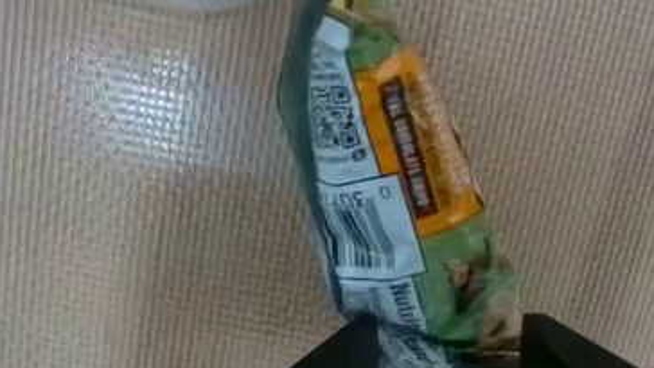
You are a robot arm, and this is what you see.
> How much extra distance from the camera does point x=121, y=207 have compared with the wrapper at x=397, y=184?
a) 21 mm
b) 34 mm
b)
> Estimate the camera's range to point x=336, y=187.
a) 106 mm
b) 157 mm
a)
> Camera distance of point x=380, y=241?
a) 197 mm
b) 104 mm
b)
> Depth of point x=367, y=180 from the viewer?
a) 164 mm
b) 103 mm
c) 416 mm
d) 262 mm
b)
